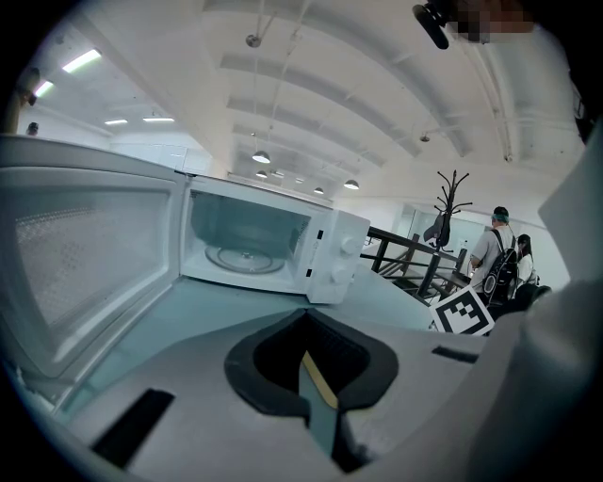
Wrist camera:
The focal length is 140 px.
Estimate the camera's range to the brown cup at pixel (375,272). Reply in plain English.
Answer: There isn't a brown cup in this view.
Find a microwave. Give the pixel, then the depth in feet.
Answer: (273,249), 1.9ft
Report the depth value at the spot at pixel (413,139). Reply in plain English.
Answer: The depth is 9.0ft.
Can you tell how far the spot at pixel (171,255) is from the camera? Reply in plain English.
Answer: Approximately 0.8ft.
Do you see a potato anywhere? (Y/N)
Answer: N
